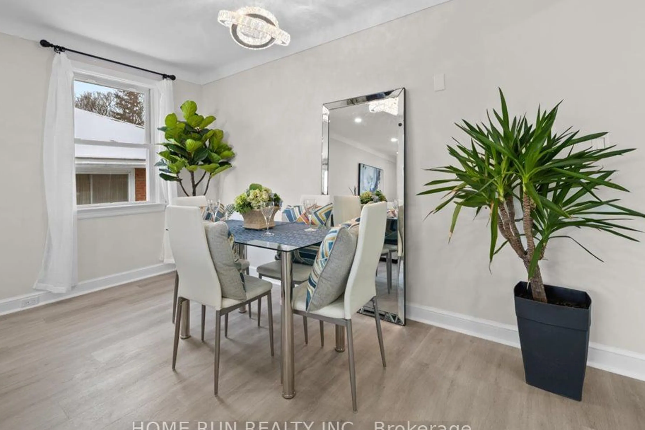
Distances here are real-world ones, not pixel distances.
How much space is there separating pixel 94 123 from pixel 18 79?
0.77 metres

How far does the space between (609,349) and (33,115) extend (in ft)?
16.4

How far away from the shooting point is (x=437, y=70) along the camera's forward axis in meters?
2.53

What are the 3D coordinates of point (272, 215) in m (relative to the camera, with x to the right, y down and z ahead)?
(-0.38, -0.01, 2.36)

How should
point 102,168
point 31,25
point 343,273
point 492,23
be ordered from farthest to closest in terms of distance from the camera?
point 102,168 → point 31,25 → point 492,23 → point 343,273

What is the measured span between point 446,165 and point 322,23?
180cm

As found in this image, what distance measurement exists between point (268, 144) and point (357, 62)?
1.37 m

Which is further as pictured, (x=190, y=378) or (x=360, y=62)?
(x=360, y=62)

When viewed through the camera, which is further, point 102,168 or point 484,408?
point 102,168

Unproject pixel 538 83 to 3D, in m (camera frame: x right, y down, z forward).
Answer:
(1.46, -0.91, 2.20)

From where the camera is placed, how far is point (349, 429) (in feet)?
5.34

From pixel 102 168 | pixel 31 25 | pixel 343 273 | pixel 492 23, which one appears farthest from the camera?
pixel 102 168

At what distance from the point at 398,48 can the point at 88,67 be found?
329cm

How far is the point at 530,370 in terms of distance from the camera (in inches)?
78.0

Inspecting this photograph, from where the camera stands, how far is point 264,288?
83.9 inches

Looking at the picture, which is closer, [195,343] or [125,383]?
[125,383]

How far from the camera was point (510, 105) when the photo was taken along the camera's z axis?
90.6 inches

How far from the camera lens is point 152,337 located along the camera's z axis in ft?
8.01

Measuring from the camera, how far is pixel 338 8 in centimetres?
269

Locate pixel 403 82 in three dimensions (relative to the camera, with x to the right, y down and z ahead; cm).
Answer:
(68, -115, 269)

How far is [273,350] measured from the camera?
226 centimetres

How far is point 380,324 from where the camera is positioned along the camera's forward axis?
2.43 m

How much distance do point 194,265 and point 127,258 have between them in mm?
2478
